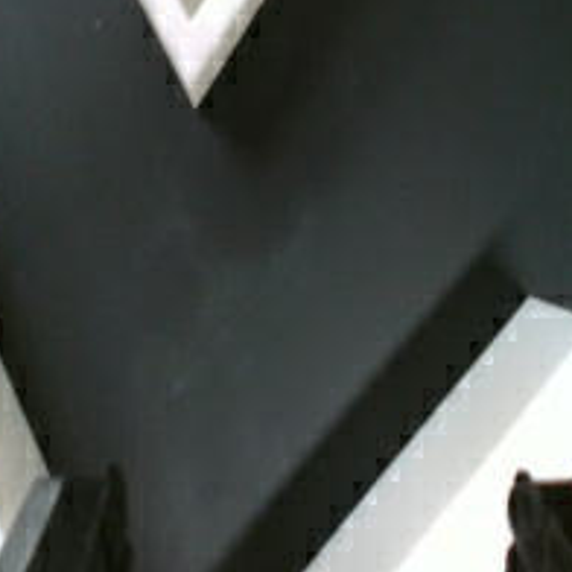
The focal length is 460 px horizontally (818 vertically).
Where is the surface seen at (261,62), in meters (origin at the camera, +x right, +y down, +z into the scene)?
(-0.008, -0.039, 0.141)

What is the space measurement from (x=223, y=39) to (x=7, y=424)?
84mm

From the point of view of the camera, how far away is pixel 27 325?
13.5 cm

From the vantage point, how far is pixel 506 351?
0.499 ft

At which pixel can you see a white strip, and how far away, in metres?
(526, 427), 0.130 metres

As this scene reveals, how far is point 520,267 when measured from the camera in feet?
0.53

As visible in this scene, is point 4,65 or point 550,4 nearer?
point 4,65

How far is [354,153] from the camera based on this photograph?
0.15 m

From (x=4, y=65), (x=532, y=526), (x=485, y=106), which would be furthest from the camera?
(x=485, y=106)

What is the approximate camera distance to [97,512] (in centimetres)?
7.6

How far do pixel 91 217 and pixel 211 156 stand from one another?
0.04m

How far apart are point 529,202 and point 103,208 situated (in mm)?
140

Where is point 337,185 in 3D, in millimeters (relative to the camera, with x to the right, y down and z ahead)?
(16, -18, 148)

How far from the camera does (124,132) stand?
13.6 cm

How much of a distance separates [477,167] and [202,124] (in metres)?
0.09

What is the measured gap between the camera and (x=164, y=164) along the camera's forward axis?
13.9 cm

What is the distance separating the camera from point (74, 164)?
135 millimetres

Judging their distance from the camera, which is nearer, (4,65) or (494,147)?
(4,65)
